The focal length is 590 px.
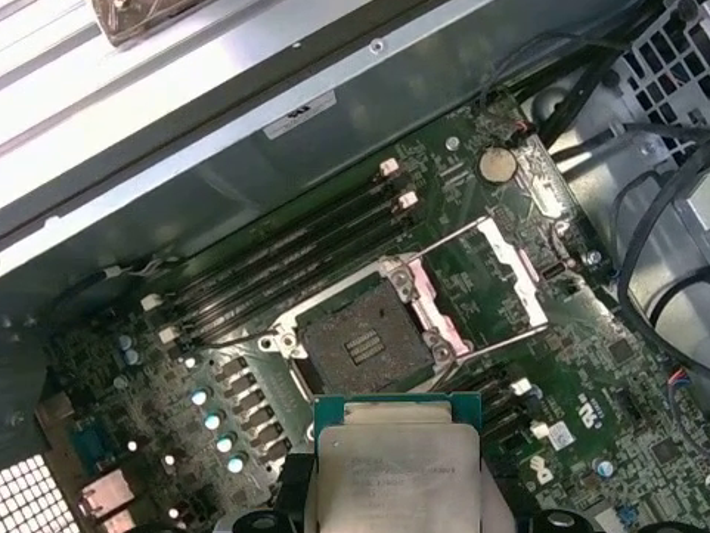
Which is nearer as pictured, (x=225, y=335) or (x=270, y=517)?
(x=270, y=517)

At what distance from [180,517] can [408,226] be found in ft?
0.65

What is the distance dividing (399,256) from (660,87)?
16.6 cm

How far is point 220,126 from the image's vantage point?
0.18 metres

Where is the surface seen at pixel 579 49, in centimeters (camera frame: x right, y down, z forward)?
(13.1, -12.7, 33.5)

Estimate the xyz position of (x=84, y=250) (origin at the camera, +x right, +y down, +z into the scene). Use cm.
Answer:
(-11.1, -0.7, 24.2)

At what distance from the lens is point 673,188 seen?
25.4 centimetres

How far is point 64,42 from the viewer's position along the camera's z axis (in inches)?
14.19

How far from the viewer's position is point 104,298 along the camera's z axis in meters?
0.32

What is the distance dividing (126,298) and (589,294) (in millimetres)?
258

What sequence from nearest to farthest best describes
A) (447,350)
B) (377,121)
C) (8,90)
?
(377,121) < (447,350) < (8,90)

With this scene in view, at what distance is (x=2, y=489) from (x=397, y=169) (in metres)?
0.24

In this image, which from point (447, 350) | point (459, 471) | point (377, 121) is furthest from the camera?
point (447, 350)

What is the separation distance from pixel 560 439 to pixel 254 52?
0.933 ft

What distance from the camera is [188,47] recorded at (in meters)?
0.36

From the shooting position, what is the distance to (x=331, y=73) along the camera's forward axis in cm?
18.1

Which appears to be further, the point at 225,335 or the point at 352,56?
the point at 225,335

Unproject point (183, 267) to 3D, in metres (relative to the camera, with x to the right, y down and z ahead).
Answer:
(-0.095, 0.001, 0.328)

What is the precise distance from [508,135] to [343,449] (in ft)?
0.74

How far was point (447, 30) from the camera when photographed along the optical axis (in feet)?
0.62

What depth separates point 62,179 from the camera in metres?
0.18

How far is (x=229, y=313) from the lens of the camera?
326 mm

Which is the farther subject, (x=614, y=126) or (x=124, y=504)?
(x=614, y=126)
